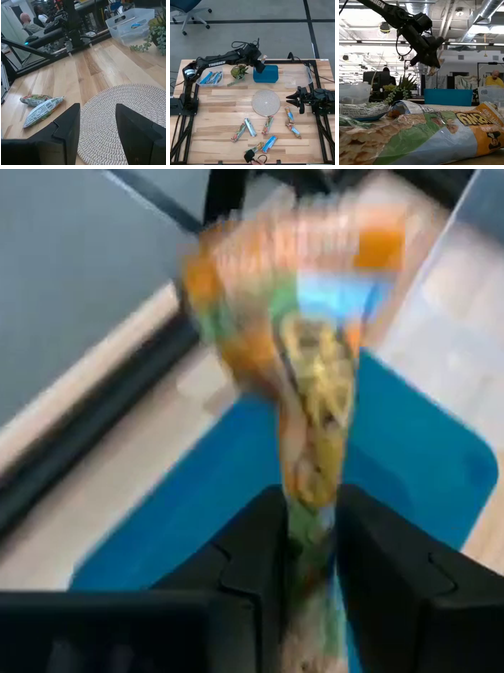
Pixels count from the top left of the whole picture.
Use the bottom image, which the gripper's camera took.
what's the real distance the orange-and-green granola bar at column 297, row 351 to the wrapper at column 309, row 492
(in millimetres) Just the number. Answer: 25
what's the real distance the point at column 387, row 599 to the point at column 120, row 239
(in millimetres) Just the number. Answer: 1392
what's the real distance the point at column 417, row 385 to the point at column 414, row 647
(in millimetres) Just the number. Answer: 289
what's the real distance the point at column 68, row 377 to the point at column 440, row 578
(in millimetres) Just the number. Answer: 257
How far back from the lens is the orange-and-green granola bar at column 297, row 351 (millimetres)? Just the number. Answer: 80
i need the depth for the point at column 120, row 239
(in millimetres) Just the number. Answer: 1299
